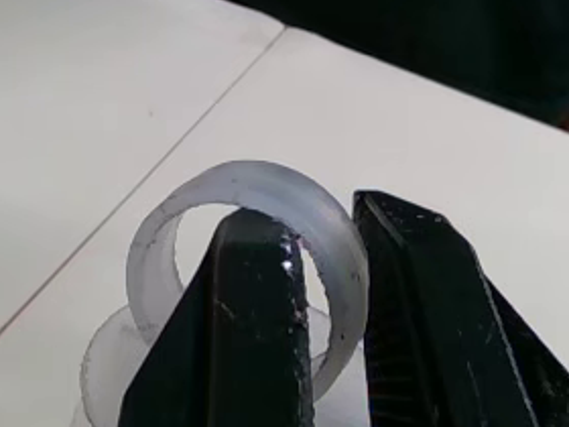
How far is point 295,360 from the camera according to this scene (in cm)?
6.8

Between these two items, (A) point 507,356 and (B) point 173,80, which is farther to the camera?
(B) point 173,80

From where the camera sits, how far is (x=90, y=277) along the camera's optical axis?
382mm

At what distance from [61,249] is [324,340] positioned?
0.322 metres

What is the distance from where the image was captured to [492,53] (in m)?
0.736

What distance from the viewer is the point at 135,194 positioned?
0.445 meters

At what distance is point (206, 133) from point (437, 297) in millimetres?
454

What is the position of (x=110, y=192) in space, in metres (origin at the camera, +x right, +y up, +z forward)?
(-0.096, 0.012, 0.438)

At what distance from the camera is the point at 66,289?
1.220 ft

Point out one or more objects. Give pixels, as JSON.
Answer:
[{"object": "clear ring", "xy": [336, 249]}]

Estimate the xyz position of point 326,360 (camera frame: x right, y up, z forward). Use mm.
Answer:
(5, -17, 92)

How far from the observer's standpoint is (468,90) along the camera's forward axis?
74.6 centimetres

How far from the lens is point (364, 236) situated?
92 millimetres

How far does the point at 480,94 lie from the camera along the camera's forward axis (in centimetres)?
75.1

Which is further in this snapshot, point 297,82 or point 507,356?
point 297,82
